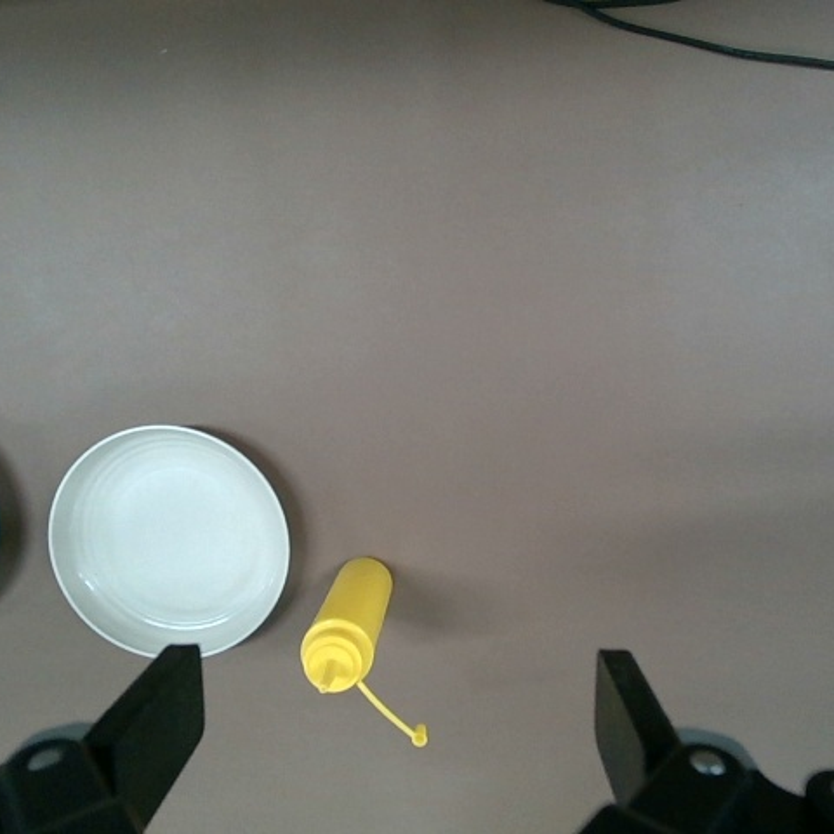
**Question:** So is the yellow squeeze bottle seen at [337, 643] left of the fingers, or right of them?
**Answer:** From what I can see, left.

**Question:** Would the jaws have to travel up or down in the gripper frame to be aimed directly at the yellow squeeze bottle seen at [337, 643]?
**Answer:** You'd move down.

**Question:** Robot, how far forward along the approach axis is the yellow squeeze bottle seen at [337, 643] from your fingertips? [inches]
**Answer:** About 9.8 inches.

